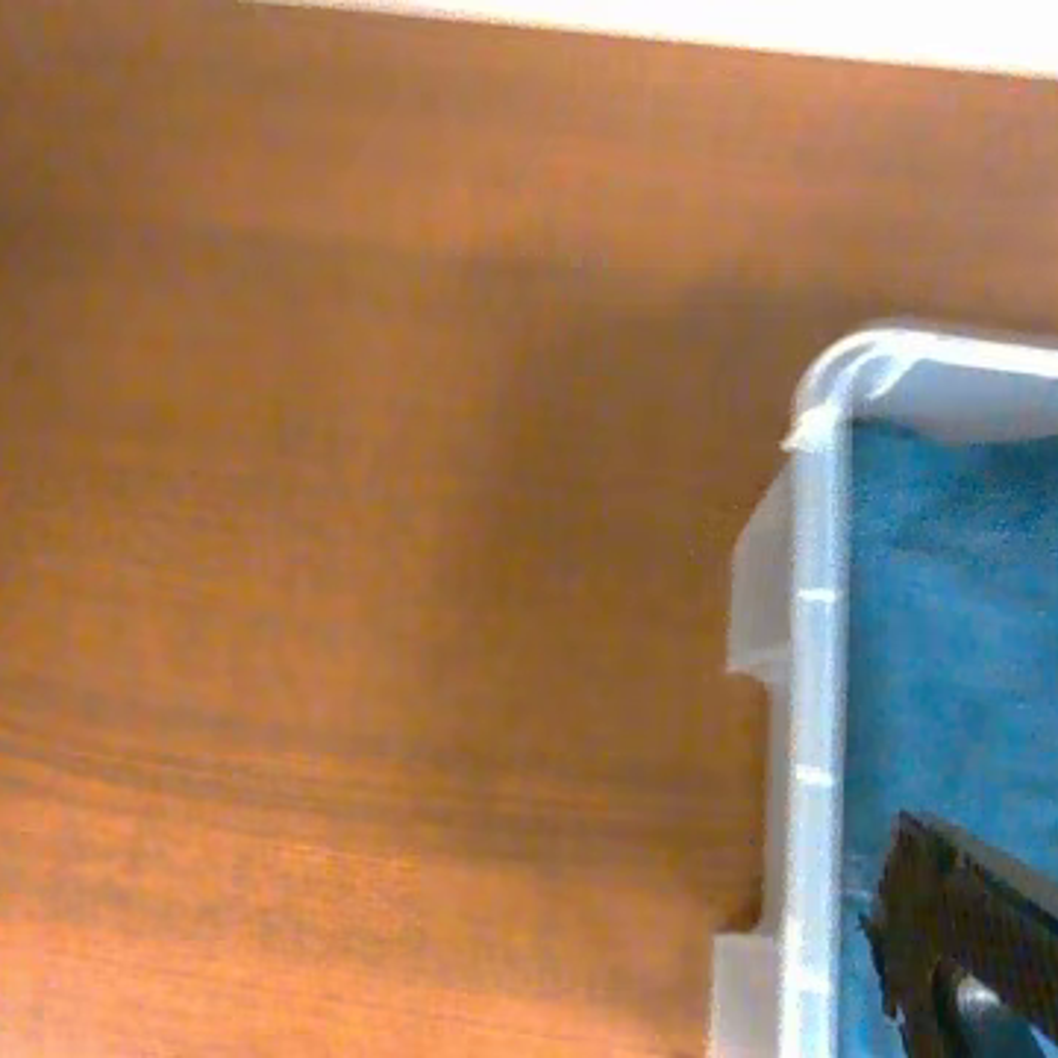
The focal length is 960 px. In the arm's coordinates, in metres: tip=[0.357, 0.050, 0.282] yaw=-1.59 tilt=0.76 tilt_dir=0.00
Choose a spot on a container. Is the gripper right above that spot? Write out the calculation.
Container: at (980, 386)
Going straight down, the gripper lands at: (429, 840)
Gap right in the picture: about 0.170 m
Gap up in the picture: about 0.135 m
Picture right, in the arm's axes = (cos(yaw), sin(yaw)) = (cos(-1.59), sin(-1.59)) = (-0.019, -1.000)
Picture up, in the arm's axes = (-sin(yaw), cos(yaw)) = (1.000, -0.019)
Move = gap right * picture right + gap up * picture up = 0.170 * (-0.019, -1.000) + 0.135 * (1.000, -0.019) = (0.132, -0.173) m
New position = tip + move = (0.357, 0.050) + (0.132, -0.173) = (0.489, -0.123) m
Distance to move = sqrt(0.132^2 + (-0.173)^2) = 0.218 m
Lined up (within 0.02 m)? 0.218 >= 0.02, so no
